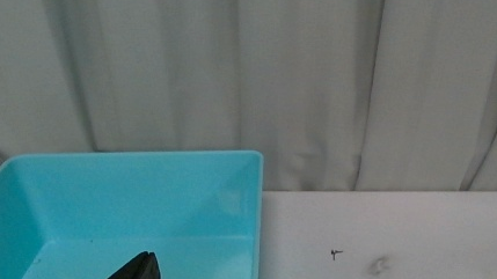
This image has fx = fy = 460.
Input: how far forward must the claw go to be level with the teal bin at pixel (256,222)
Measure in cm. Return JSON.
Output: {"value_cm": 21.6}
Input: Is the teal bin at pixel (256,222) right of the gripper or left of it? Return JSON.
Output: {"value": "left"}
